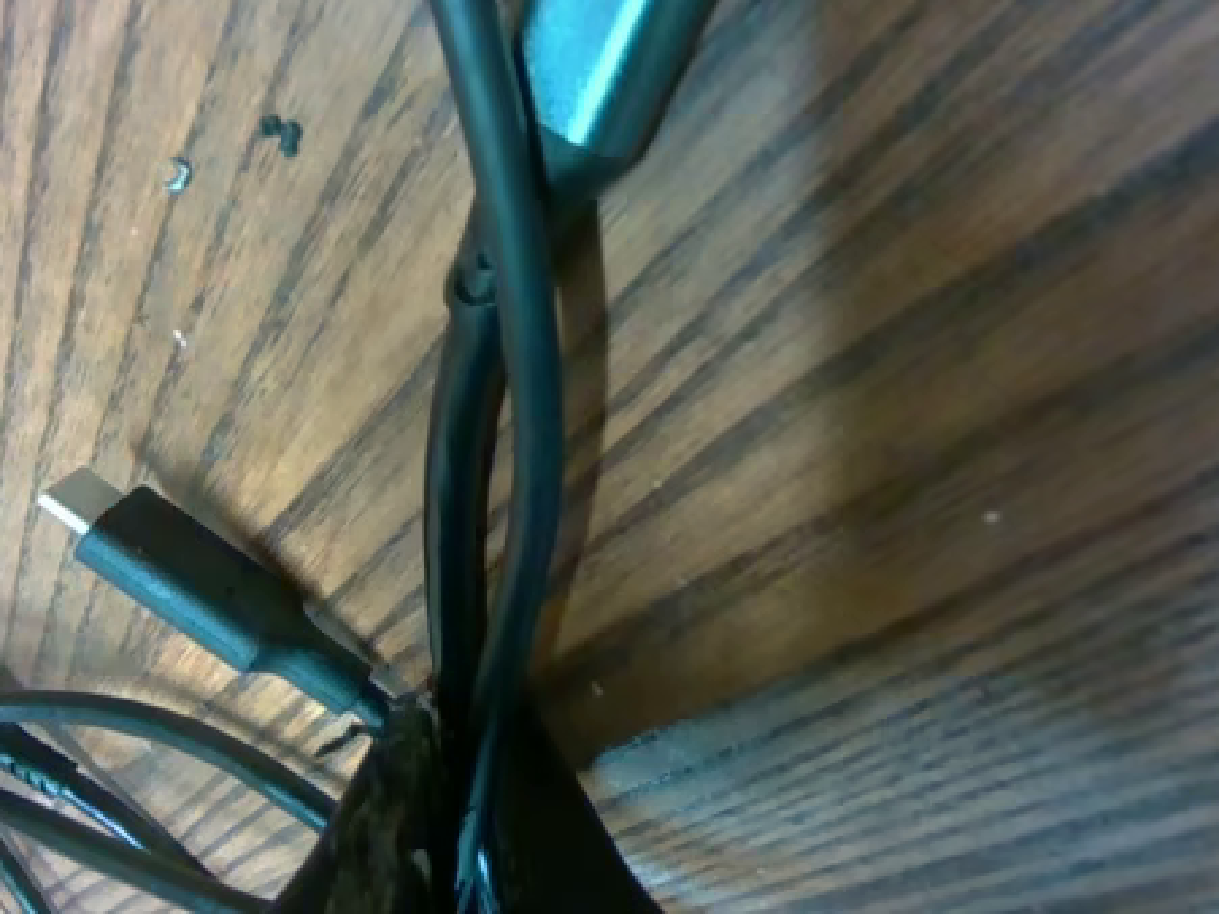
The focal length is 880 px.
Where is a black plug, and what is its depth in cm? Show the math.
Pixel: (152, 550)
Opposite edges: (191, 639), (248, 556)
Size in pixels = √((248 − 191)² + (639 − 556)²) = 101 px
Real size ≈ 1.1 cm
Depth = focal length × real size / size in pixels = 880 × 1.1 / 101 = 9.6 cm
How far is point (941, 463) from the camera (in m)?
0.06
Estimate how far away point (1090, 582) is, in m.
0.06
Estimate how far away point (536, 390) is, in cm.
6.9
